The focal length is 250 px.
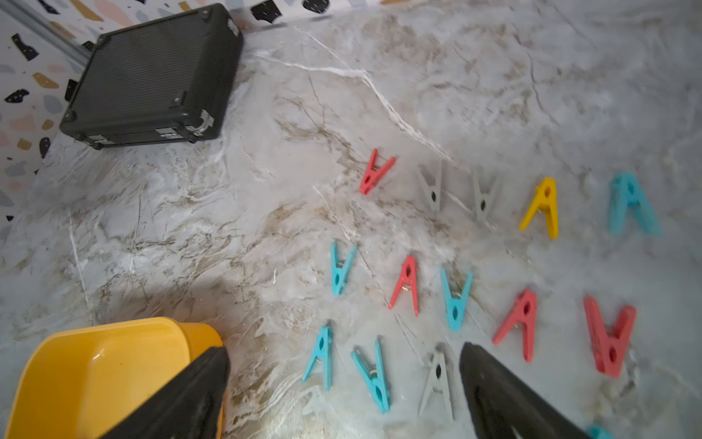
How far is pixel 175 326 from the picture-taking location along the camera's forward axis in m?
0.248

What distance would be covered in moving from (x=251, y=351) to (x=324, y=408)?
0.102m

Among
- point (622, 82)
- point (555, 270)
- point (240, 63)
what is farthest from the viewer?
point (240, 63)

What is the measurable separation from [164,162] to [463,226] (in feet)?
1.545

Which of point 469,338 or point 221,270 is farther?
point 221,270

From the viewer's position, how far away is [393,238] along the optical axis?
28.0 cm

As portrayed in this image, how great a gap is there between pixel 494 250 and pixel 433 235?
60 mm

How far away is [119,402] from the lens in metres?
0.318

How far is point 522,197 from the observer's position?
25.6 cm

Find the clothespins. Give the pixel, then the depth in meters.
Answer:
[404, 280], 0.254 meters

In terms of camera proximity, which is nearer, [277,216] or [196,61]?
[277,216]

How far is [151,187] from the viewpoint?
41.1 cm

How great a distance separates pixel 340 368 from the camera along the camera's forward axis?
25.9 cm

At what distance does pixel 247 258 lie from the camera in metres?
0.325

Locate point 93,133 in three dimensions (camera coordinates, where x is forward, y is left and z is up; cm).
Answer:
(41.7, 42.9, 13.4)

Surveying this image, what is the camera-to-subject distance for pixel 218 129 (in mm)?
397

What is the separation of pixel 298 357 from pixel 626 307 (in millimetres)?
306

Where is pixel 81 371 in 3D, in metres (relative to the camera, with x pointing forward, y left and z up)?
(0.334, 0.360, -0.195)
